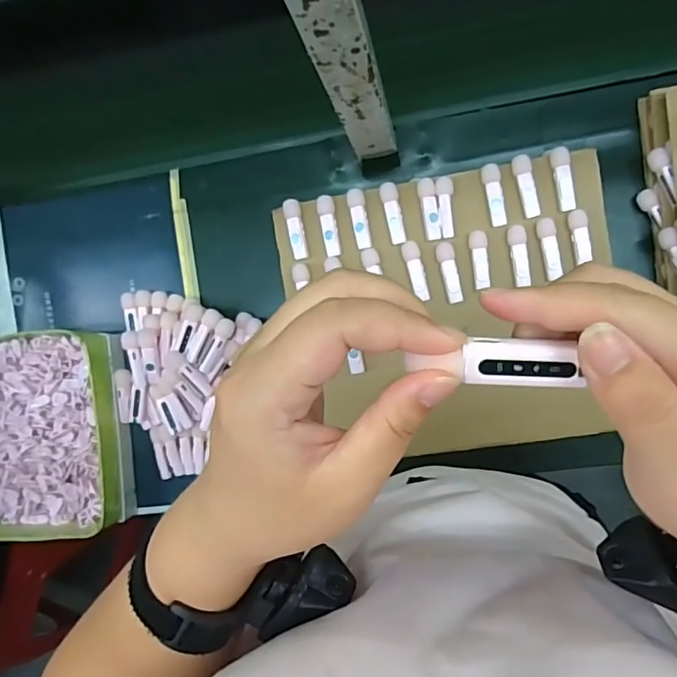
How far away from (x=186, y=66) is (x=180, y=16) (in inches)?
1.93

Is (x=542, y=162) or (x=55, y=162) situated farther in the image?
(x=55, y=162)

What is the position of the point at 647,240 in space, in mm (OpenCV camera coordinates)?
(336, -107, 551)

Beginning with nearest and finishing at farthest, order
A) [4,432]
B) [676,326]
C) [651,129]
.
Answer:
[676,326] < [651,129] < [4,432]

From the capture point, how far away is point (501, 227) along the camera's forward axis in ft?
1.775

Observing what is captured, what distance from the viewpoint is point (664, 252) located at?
517mm

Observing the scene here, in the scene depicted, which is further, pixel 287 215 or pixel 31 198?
pixel 31 198

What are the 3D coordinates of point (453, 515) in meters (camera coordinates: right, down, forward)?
(0.074, 0.112, 0.326)

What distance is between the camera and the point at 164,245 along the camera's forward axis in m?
0.649

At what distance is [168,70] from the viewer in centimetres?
62.2

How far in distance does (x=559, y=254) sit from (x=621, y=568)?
14.27 inches

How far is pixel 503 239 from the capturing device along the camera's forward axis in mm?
543

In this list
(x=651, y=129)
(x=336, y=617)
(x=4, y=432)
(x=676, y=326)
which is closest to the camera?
(x=676, y=326)

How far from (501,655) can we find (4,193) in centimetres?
74.9

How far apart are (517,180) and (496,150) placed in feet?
0.196

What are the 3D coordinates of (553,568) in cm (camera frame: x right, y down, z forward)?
(11.1, 11.9, 26.3)

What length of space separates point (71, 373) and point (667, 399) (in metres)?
0.617

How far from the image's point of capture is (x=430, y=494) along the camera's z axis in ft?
1.186

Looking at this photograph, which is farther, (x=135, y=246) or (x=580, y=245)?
(x=135, y=246)

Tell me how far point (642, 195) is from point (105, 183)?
24.25 inches

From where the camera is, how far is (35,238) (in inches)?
26.89

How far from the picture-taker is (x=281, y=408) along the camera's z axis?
6.53 inches

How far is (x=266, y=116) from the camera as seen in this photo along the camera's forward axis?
68.0 cm
